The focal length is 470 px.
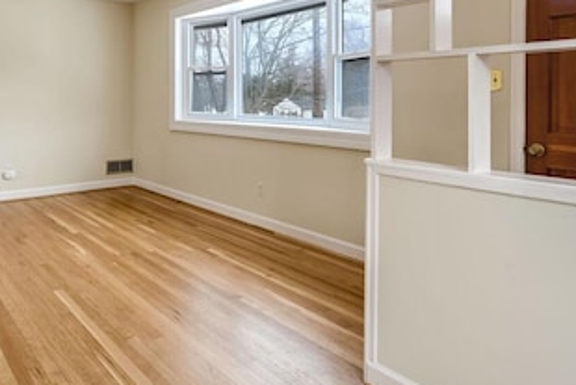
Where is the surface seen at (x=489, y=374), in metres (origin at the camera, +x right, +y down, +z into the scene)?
(0.67, 0.60, 1.89)

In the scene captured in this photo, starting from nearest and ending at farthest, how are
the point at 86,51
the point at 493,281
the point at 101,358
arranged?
the point at 493,281 < the point at 101,358 < the point at 86,51

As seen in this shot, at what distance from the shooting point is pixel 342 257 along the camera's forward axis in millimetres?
3784

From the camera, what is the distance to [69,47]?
5.36 meters

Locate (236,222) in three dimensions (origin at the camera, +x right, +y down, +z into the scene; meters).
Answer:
(-0.54, 0.26, 4.68)

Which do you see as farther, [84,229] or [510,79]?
[84,229]

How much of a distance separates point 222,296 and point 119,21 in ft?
14.6

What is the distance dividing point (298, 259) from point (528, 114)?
182cm

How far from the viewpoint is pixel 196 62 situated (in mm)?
5319

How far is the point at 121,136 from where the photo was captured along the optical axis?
6.09m

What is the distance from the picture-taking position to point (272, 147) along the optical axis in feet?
14.1

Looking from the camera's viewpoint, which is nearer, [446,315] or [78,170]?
[446,315]

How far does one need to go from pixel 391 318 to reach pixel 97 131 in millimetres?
4883

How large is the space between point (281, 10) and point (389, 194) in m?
2.87

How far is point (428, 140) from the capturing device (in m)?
3.17

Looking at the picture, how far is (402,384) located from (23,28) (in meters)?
5.27

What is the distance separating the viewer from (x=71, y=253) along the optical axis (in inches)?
140

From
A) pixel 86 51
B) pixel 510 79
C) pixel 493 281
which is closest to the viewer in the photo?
pixel 493 281

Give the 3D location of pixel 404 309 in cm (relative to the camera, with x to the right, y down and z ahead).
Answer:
(44, 45, 209)

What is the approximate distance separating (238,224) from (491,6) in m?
2.85

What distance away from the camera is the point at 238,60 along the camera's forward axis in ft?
15.8

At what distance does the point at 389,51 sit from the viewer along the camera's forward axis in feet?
6.77

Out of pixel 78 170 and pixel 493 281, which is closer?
pixel 493 281
